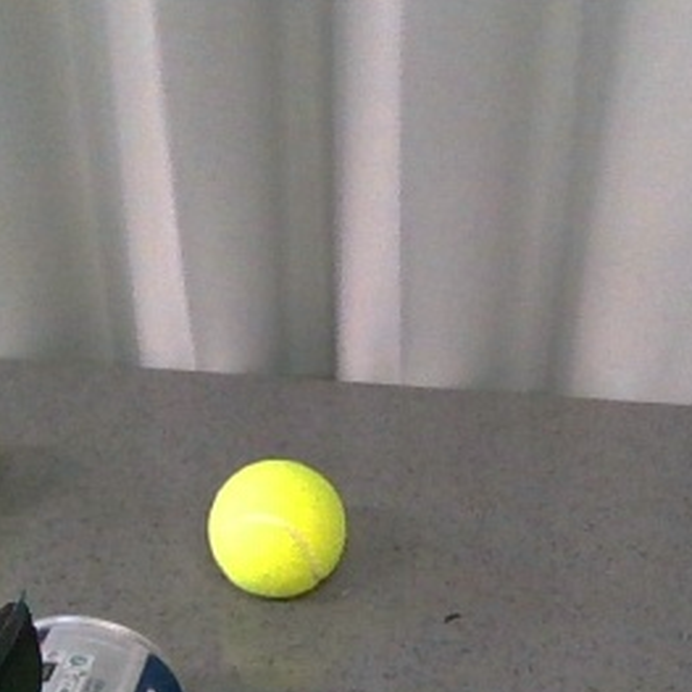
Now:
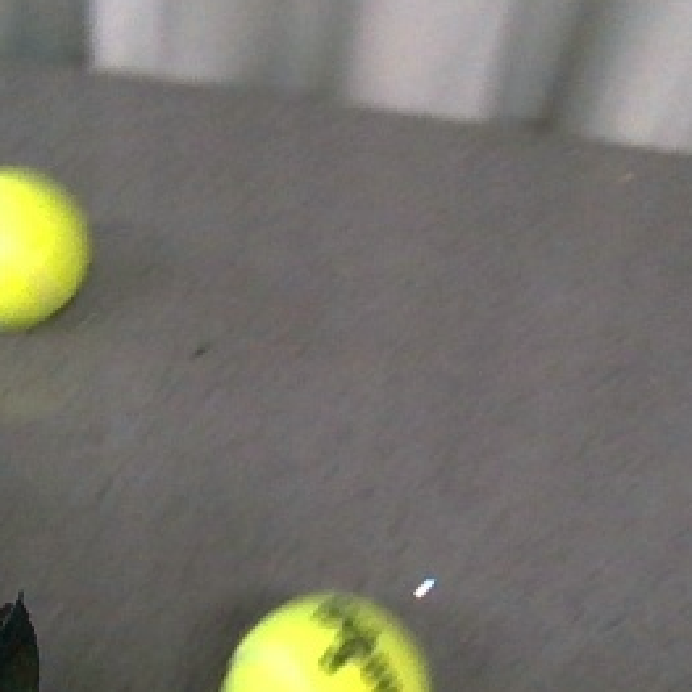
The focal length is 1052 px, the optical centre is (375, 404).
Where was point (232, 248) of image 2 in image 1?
[475, 525]
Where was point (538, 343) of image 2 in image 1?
out of view
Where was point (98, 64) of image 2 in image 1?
[347, 377]
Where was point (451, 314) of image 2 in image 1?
[691, 578]
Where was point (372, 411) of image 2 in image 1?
[621, 671]
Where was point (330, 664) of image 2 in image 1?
out of view
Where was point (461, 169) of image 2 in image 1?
[687, 447]
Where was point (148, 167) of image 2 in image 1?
[394, 459]
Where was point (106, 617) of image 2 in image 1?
out of view
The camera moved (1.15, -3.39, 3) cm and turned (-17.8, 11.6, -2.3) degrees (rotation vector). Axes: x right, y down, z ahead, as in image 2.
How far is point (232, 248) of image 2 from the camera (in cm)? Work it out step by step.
In image 1: (475, 525)
Lens distortion: small
With the camera's turn undone = (475, 525) rotated by (17.8, -11.6, 2.3) degrees = (261, 193)
Disparity in y = 193 - 248 = -55 px
Pixels from centre = 193 - 404 = -211 px
Depth = (focal length × move down - pixels from centre × move ahead) / disparity = (1052 × (-3.39) - (-211) × 3) / (-55) = (-3566.28 - (-633)) / (-55) = -2933.28 / (-55) = 53.3 cm
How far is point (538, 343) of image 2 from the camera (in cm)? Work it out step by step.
In image 1: out of view, so can't triangulate
Depth by eye ≈ 53.9 cm
